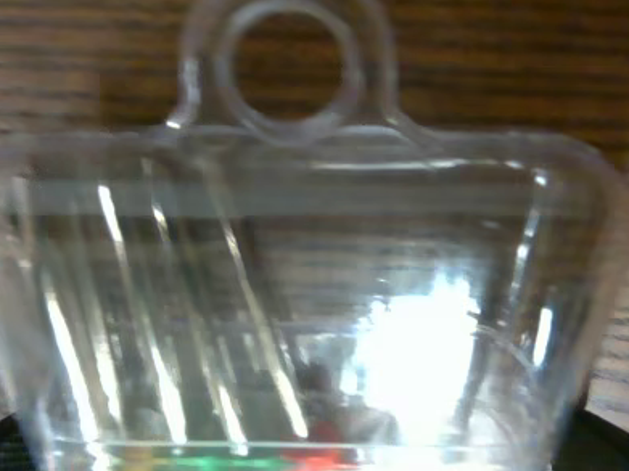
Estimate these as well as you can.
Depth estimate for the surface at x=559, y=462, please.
about 3.7in
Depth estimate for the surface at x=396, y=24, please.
about 2.4in
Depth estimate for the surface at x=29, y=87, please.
about 2.5in
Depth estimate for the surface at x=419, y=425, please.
about 3.5in
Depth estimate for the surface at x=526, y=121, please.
about 2.7in
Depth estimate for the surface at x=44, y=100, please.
about 2.6in
